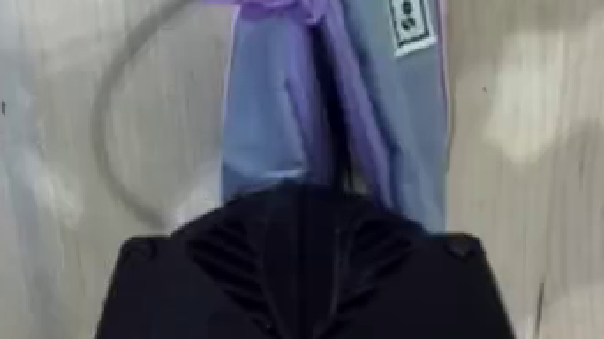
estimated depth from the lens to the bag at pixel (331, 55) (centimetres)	19.1
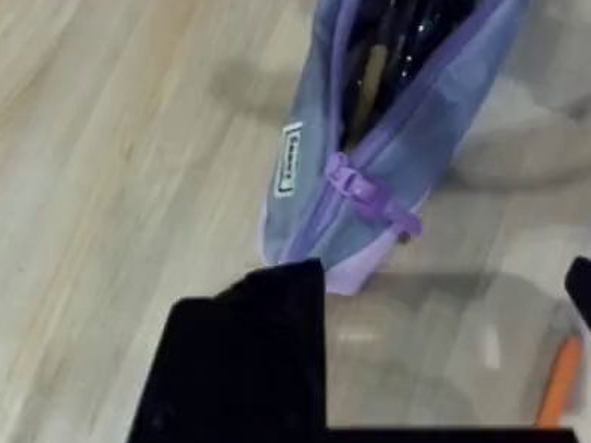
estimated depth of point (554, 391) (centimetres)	30.0
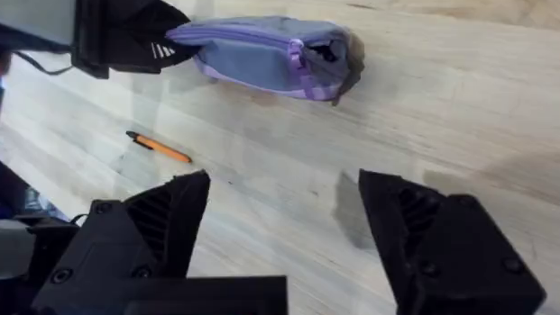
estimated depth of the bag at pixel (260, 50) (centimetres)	31.0
